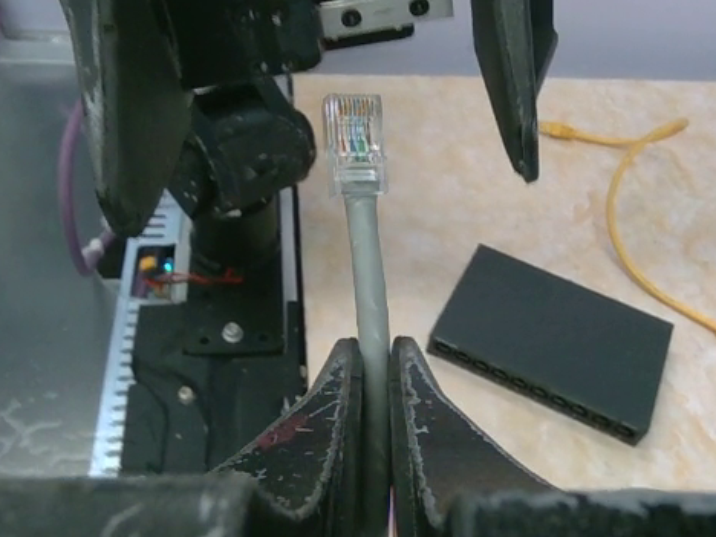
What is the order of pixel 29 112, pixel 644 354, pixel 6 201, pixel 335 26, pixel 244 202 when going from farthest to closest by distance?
pixel 29 112 → pixel 6 201 → pixel 644 354 → pixel 244 202 → pixel 335 26

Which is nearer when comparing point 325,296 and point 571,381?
point 571,381

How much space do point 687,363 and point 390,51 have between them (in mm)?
466

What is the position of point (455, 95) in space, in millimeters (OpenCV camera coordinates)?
(103, -182, 689)

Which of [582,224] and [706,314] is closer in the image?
[706,314]

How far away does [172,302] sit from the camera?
488 millimetres

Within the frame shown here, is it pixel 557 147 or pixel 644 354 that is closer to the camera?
pixel 644 354

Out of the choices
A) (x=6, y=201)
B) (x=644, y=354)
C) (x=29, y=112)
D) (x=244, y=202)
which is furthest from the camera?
(x=29, y=112)

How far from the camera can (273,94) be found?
0.429 metres

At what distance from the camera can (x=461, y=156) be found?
62.6 cm

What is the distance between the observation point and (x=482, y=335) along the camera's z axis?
464 mm

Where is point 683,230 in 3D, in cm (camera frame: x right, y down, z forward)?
(29.5, -3.5, 58.1)

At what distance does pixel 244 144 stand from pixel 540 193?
12.03 inches

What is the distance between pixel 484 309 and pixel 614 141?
291mm

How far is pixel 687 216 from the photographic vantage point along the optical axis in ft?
1.947

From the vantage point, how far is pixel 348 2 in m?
0.190

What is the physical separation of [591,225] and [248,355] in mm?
320

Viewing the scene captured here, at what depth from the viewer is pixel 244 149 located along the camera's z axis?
41.0cm

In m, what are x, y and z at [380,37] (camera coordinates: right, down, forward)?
(0.007, -0.070, 0.199)

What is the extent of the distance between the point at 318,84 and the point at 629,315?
39.0 centimetres

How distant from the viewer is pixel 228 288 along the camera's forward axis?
497 mm

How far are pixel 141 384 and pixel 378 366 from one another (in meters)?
0.352

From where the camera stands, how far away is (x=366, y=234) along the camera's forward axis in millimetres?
137
